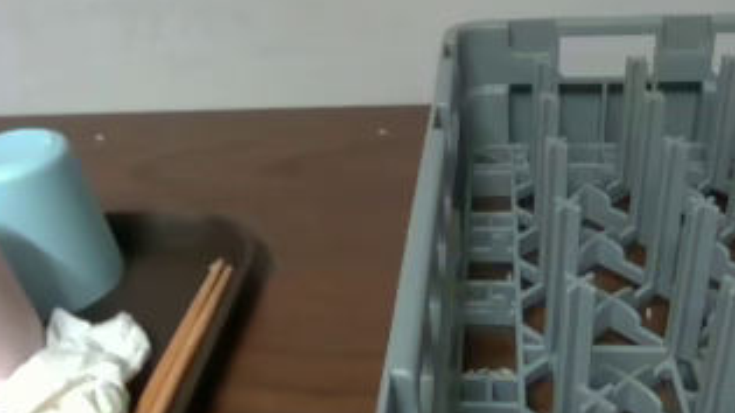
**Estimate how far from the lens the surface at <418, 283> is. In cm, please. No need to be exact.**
24 cm

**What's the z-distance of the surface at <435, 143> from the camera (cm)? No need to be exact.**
33 cm

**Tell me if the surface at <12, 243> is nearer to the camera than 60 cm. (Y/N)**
Y

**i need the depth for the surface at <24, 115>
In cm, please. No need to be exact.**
67 cm

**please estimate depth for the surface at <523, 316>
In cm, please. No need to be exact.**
36 cm

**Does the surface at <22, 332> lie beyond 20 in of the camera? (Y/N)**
N

